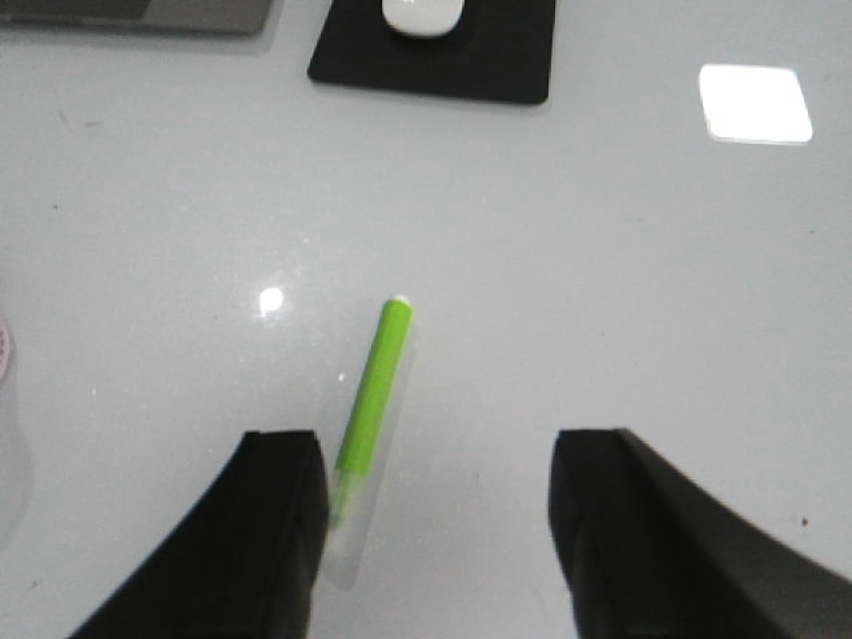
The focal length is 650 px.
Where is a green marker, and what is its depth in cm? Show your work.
Position in the image: (380, 372)
Edges: (333, 529), (404, 297)
Size in the image = sqrt((404 - 333)^2 + (529 - 297)^2) = 243 px
True size: about 12.1 cm
Depth = focal length * true size / size in the image = 650 * 12.1 / 243 = 32.4 cm
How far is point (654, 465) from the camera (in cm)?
9.7
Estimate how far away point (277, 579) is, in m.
0.08
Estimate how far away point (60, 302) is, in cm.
35.9
